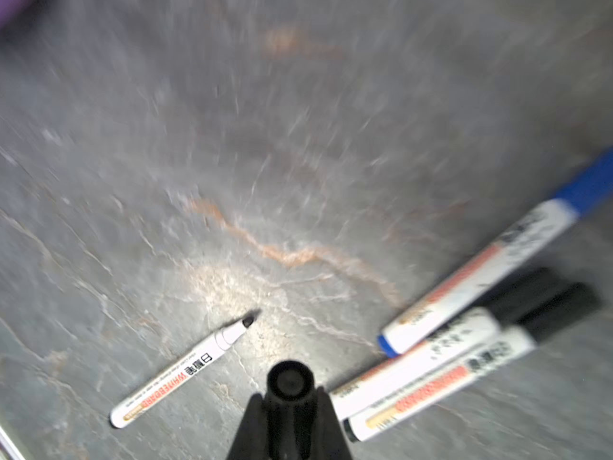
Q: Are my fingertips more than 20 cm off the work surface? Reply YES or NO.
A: NO
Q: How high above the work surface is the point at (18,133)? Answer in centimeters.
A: 0.0
